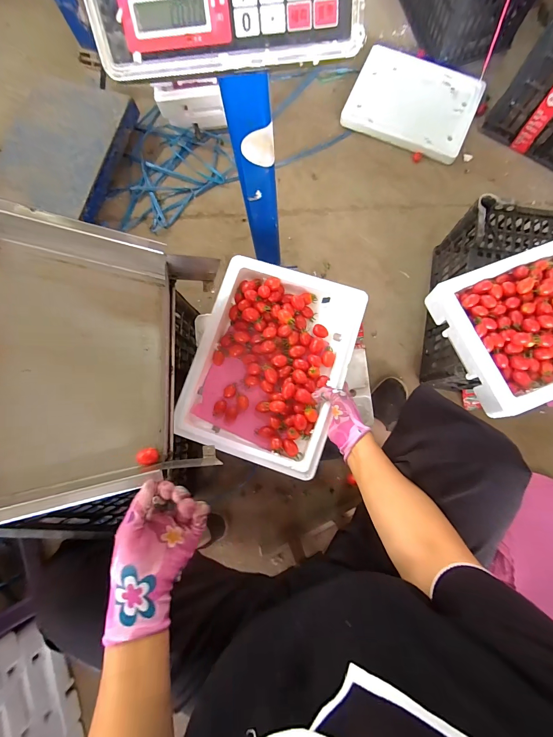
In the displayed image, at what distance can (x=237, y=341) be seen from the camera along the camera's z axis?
59.6cm

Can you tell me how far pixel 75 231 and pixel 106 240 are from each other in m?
0.040

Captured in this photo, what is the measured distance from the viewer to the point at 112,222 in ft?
3.056

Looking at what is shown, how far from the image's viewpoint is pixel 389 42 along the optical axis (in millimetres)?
953

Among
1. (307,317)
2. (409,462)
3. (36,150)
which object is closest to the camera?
(409,462)

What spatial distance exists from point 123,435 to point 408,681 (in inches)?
20.04

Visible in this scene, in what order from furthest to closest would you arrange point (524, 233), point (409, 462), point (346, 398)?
1. point (524, 233)
2. point (346, 398)
3. point (409, 462)

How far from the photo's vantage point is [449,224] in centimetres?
85.7

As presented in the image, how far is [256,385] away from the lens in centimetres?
59.3

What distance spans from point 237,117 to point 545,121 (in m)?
0.854

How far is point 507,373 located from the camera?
0.569 meters

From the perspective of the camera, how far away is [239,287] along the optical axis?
23.83 inches

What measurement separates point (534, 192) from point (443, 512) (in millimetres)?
980

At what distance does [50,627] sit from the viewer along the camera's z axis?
78.2 cm

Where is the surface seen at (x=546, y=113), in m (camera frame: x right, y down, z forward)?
(0.656, -0.619, 0.769)

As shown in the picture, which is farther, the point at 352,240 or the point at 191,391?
the point at 352,240

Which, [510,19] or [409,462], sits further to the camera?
[510,19]

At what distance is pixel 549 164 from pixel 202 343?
3.420 ft

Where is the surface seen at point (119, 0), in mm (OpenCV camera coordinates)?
(-134, -315, 270)

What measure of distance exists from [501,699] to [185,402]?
1.602 feet

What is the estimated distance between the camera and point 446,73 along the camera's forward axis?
90.5cm

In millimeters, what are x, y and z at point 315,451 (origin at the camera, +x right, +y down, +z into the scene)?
(68, 143, 544)

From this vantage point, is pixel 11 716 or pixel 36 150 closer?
pixel 11 716
